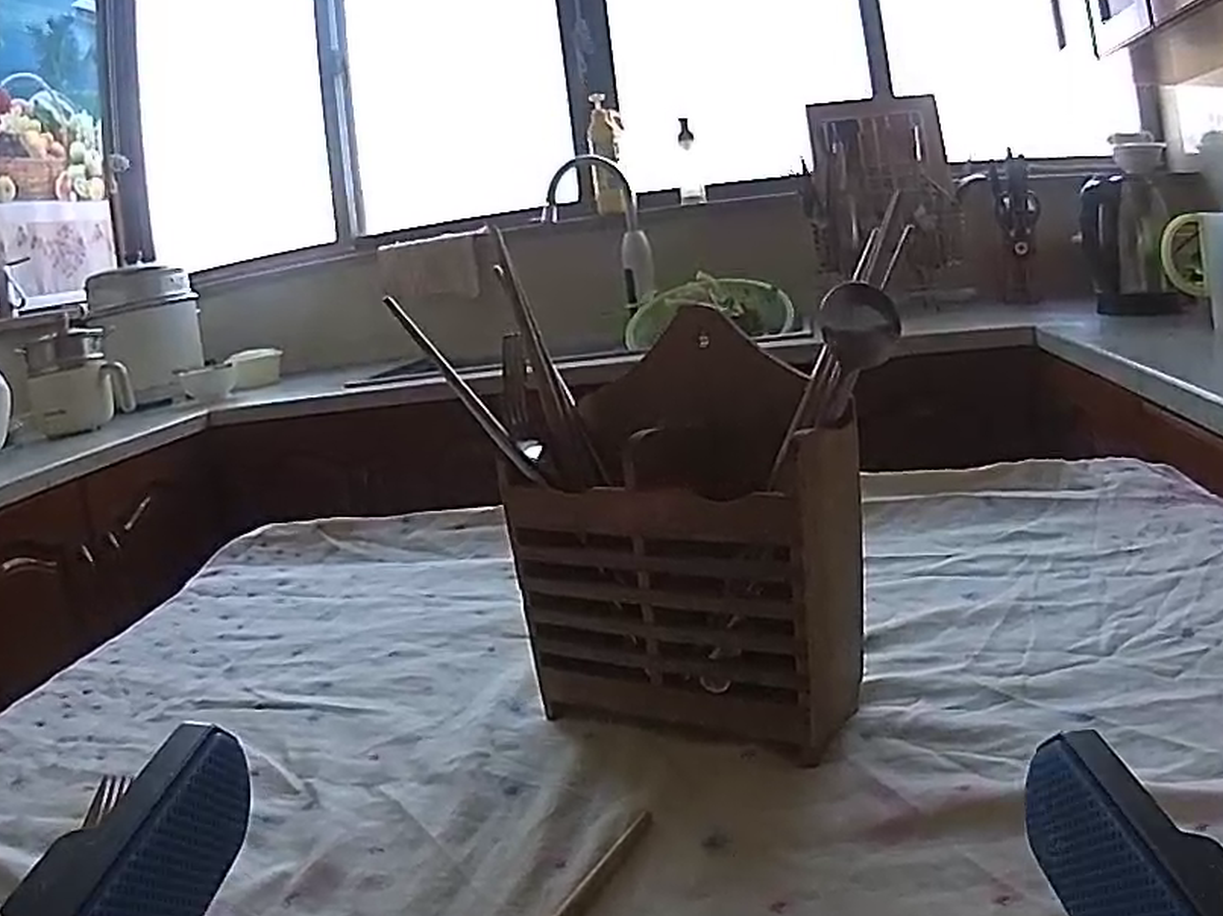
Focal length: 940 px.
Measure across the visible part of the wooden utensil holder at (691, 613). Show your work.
Real size ≈ 15.6 cm
Opposite edges: (531, 639), (863, 589)
Size in pixels = √((863 - 531)² + (639 - 589)²) = 336 px
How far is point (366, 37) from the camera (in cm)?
216.0
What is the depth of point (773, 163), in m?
2.029
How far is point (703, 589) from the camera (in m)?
0.381
